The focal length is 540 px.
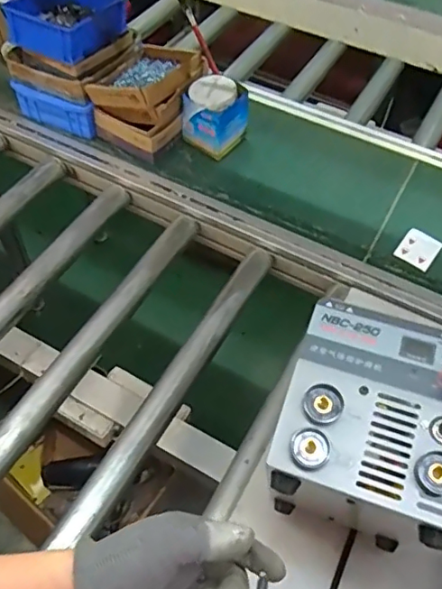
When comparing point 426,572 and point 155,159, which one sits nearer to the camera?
point 426,572

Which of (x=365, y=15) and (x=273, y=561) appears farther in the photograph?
(x=365, y=15)

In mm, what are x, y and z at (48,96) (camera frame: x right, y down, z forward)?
(-326, -374, 1022)

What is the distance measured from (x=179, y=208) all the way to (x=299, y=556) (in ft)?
1.990

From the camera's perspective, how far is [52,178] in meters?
1.031

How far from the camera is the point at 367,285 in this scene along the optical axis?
2.924 ft

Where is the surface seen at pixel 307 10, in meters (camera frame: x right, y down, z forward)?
(0.102, -0.337, 0.654)

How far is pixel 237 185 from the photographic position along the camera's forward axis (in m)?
1.012

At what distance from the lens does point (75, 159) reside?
1.077 metres

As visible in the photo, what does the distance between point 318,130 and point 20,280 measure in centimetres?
64.6

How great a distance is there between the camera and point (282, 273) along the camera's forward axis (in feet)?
3.081

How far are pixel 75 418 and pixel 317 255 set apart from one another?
0.507 meters

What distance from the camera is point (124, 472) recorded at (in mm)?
694

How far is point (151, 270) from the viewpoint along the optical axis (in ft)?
2.945

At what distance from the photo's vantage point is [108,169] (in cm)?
103.1

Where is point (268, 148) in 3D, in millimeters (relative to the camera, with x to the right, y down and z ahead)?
(93, -288, 1081)

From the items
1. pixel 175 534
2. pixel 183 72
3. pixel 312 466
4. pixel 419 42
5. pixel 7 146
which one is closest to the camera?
pixel 175 534

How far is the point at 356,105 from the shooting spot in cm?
120.1

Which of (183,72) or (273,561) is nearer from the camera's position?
(273,561)

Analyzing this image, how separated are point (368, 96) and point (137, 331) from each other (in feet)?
2.816

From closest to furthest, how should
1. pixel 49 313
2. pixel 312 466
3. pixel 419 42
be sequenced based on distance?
pixel 312 466
pixel 419 42
pixel 49 313

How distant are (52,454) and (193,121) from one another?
2.876 feet

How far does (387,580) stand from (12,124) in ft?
3.318
